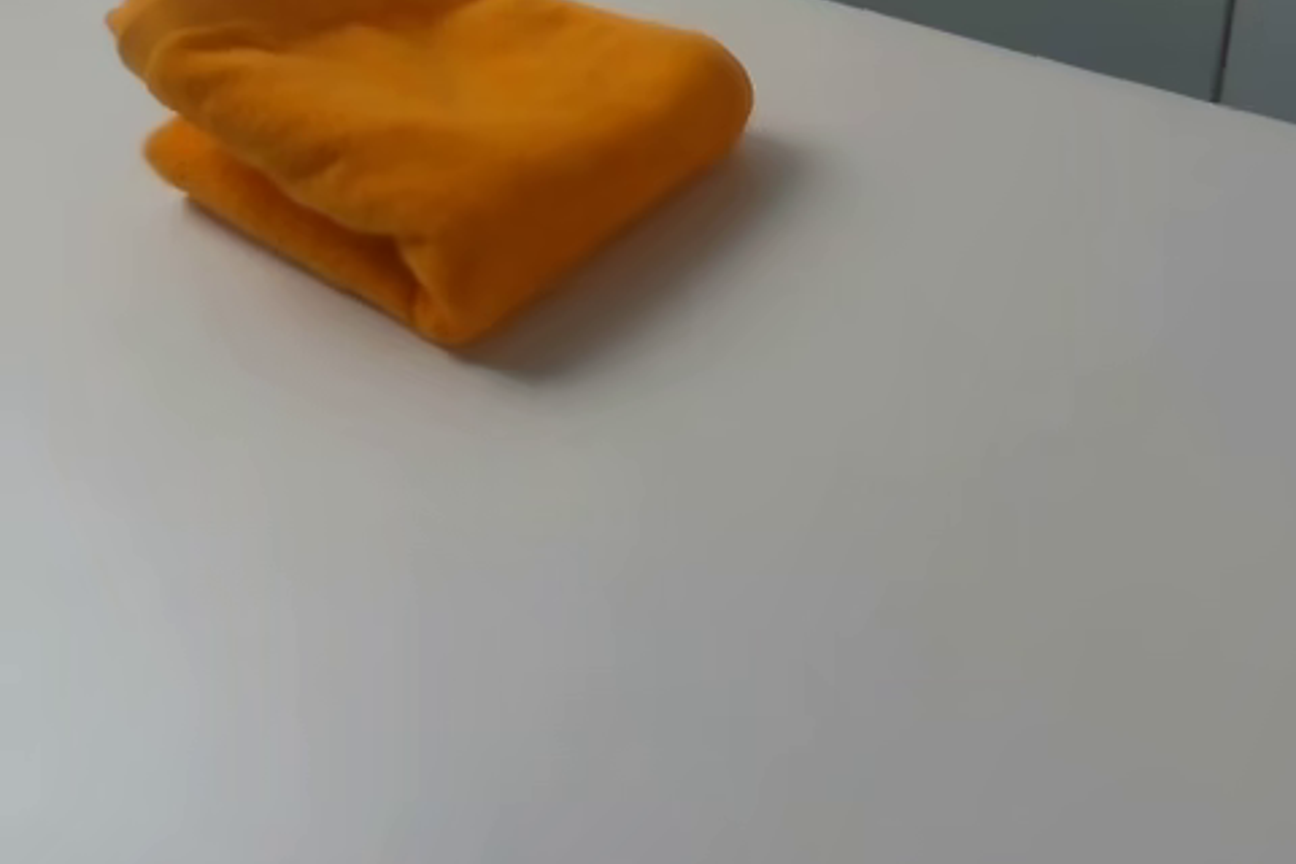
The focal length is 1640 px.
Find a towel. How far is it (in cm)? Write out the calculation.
Position in the image: (436, 114)
Edge pixels: (109, 25), (643, 215)
Span in pixels = sqrt((643 - 109)^2 + (215 - 25)^2) = 567 px
Real span ≈ 18.9 cm
Depth = focal length * real span / span in pixels = 1640 * 18.9 / 567 = 54.7 cm
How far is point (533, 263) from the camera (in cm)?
55.9
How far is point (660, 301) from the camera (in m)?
0.56
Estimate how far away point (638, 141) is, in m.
0.59
